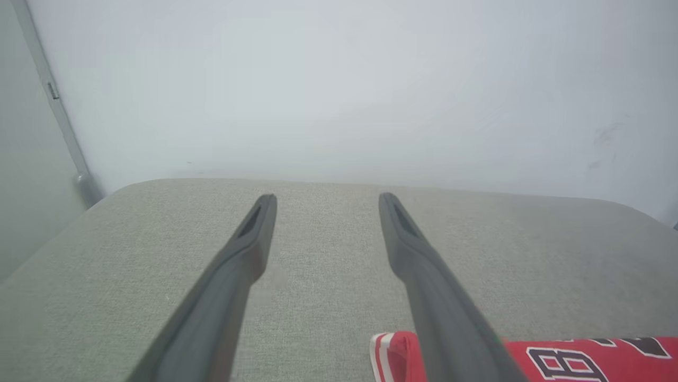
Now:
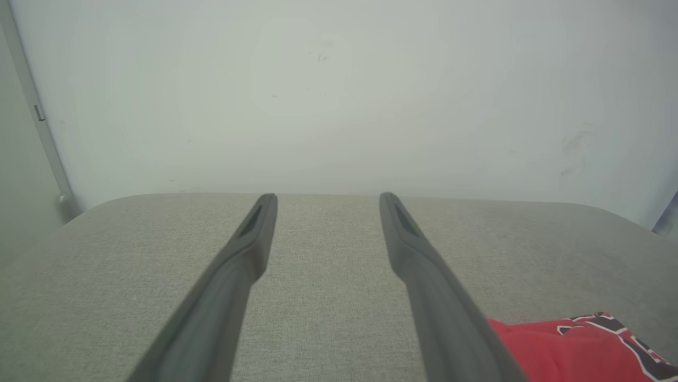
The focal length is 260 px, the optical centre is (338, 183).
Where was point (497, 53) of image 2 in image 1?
[537, 37]
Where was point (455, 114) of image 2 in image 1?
[486, 101]
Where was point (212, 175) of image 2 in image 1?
[230, 158]
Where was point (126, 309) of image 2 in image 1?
[160, 309]
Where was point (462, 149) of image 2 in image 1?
[490, 138]
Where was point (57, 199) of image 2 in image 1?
[75, 179]
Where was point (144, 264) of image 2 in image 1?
[173, 259]
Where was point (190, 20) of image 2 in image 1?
out of view
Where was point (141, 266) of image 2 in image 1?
[170, 262]
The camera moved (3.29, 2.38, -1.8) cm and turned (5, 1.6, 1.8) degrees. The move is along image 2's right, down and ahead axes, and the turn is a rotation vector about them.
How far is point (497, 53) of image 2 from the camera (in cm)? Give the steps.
Same point in image 1: (537, 37)
Lens distortion: too large to triangulate
Depth ≈ 60.5 cm
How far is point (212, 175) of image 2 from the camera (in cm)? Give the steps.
Same point in image 1: (230, 158)
Lens distortion: small
Corrected for the turn = (230, 158) rotated by (-5, -1.6, -1.8) degrees = (221, 184)
Disparity in x = 221 - 212 = 9 px, too small to triangulate
Depth ≈ 67.6 cm
